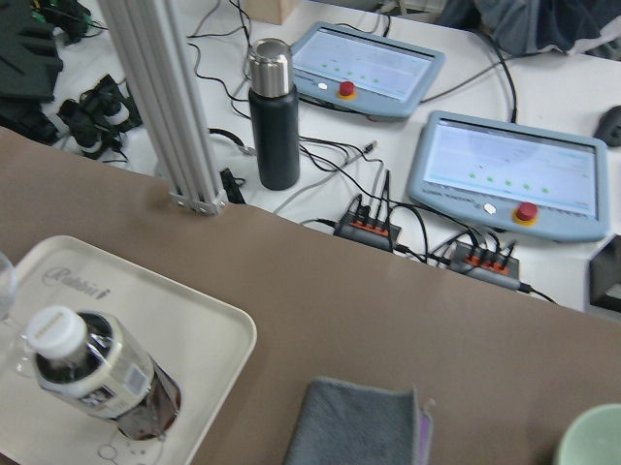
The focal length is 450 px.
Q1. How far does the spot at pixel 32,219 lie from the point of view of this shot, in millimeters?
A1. Close to 587 mm.

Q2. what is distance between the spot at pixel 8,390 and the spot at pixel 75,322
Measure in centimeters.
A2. Just about 24.3 cm.

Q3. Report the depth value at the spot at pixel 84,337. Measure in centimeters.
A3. Close to 30.7 cm.

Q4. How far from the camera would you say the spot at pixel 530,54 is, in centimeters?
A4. Estimated at 93.9 cm.

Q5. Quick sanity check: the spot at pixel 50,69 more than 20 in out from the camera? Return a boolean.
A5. True

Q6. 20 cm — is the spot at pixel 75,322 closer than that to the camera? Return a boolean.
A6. False

